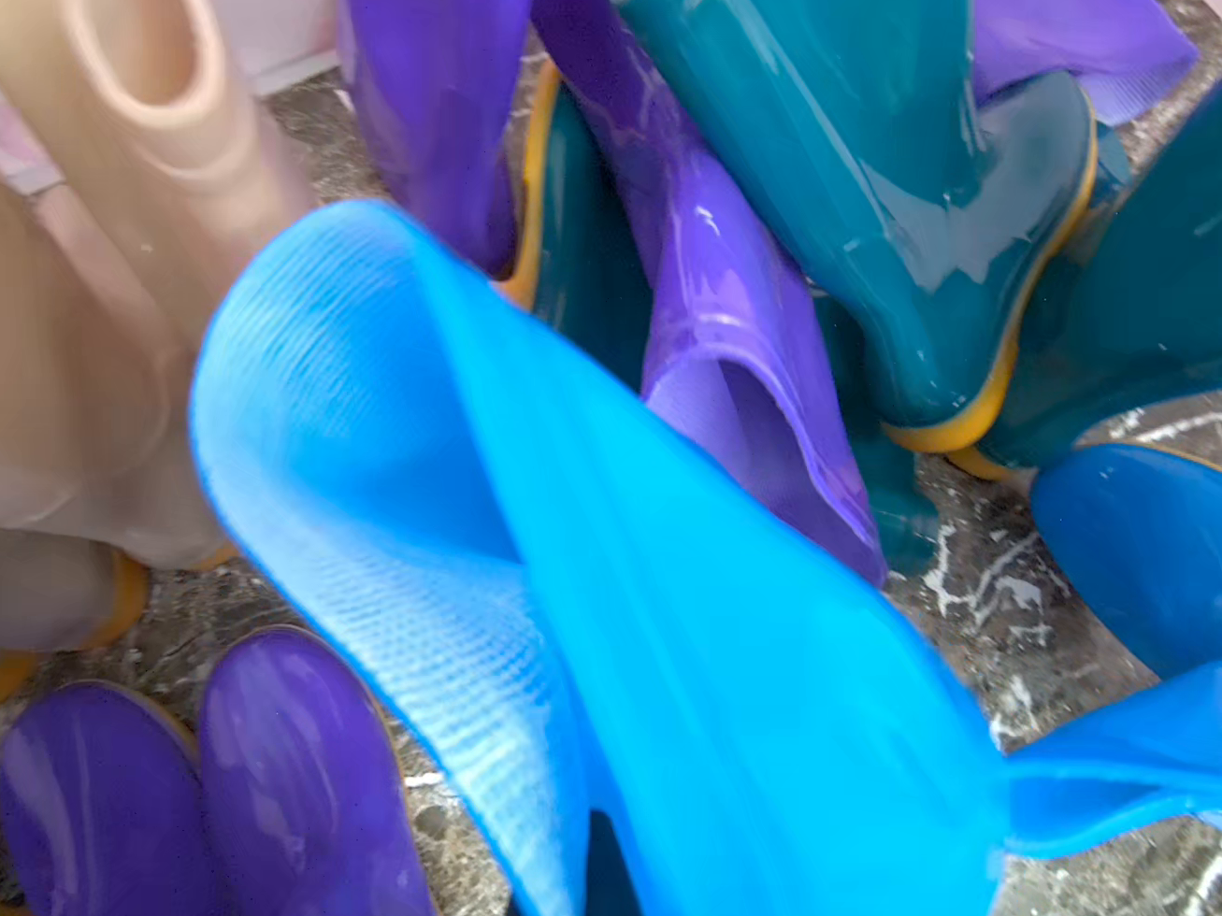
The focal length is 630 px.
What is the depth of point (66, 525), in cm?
23.5
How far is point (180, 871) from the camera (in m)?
0.283
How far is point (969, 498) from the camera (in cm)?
38.5
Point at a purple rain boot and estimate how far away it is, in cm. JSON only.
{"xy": [100, 802], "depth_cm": 28.4}
